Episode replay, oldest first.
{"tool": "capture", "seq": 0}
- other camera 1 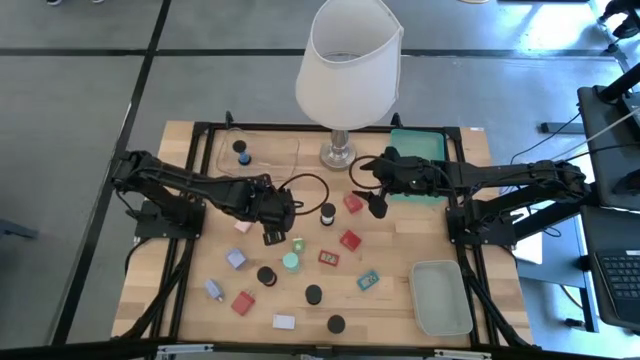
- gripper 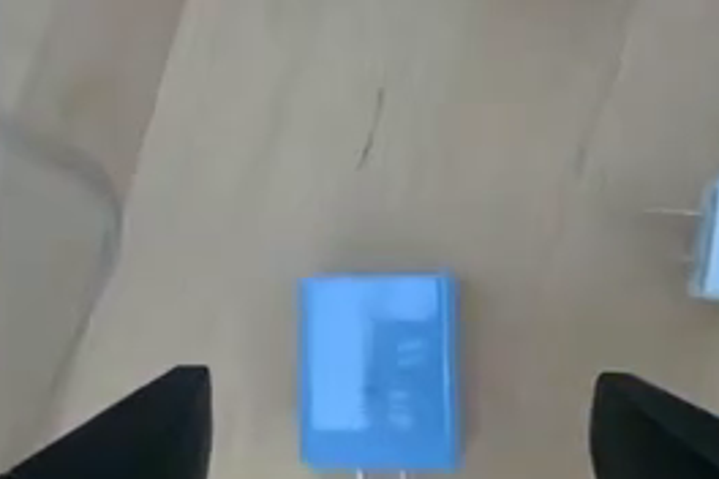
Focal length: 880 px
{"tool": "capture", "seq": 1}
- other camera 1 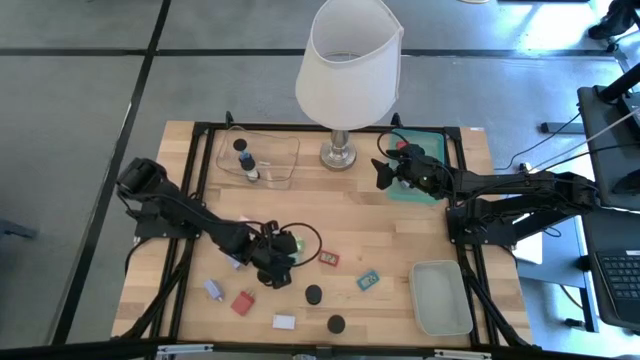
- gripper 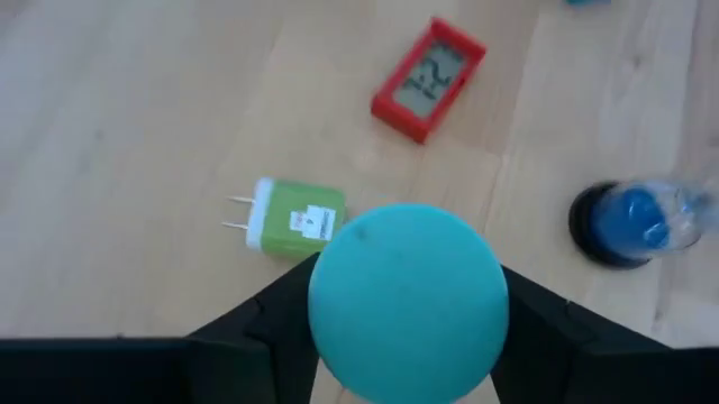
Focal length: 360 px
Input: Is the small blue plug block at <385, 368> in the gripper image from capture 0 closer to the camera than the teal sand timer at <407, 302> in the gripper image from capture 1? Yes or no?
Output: no
